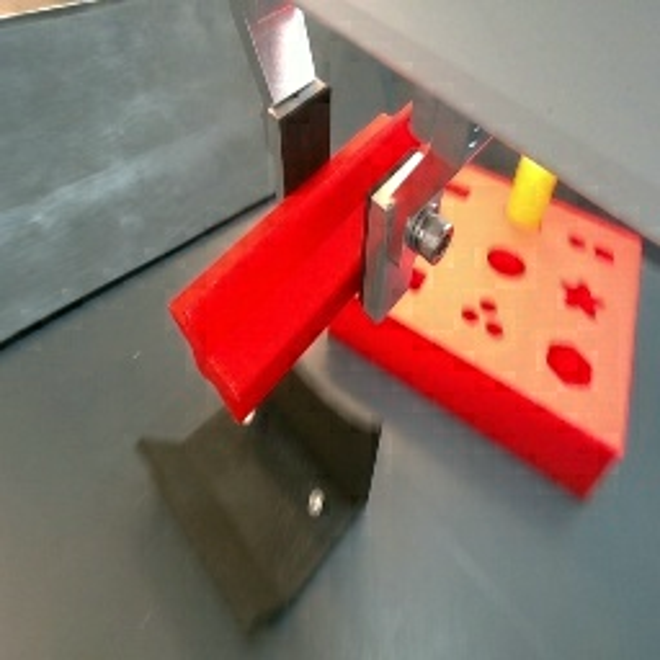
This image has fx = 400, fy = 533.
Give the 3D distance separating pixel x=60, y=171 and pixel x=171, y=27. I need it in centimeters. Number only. 18.1
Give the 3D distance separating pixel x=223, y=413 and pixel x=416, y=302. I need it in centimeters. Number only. 17.0
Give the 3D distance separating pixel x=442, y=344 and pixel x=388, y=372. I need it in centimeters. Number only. 6.2
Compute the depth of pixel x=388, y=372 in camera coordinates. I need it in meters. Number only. 0.357
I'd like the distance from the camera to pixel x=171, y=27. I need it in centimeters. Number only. 45.5
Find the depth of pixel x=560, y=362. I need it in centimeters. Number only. 32.3
